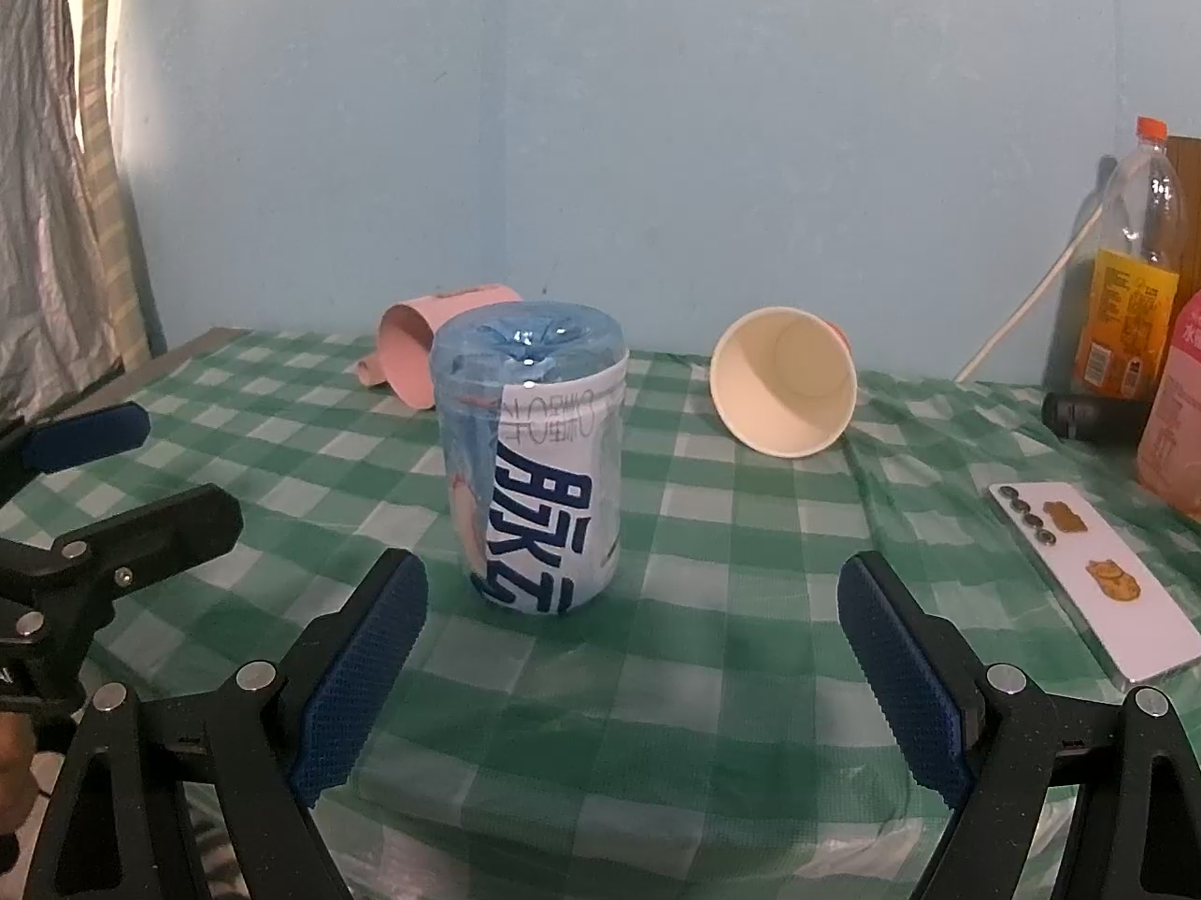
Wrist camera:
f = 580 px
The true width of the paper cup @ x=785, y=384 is 0.09 m.
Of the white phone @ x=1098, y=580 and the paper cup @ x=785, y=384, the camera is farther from the paper cup.
